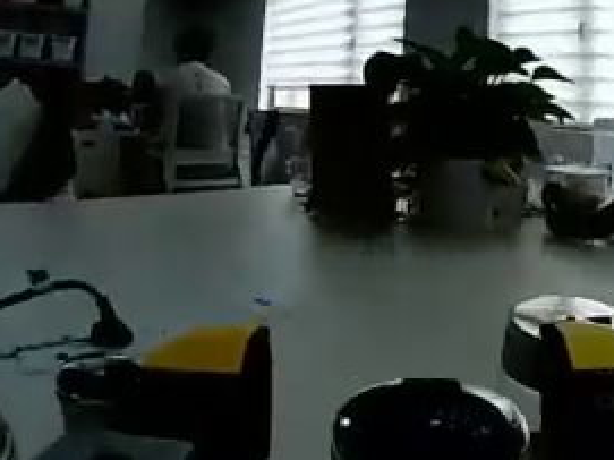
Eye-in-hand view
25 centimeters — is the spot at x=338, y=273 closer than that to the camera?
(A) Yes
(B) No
(B) No
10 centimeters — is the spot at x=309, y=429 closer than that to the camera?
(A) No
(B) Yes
(A) No
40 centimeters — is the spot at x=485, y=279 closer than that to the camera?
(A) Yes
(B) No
(B) No
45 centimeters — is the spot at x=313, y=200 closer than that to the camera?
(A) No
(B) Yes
(A) No
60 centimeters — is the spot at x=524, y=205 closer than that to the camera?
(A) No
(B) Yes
(A) No
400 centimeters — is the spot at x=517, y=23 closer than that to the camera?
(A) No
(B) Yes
(B) Yes
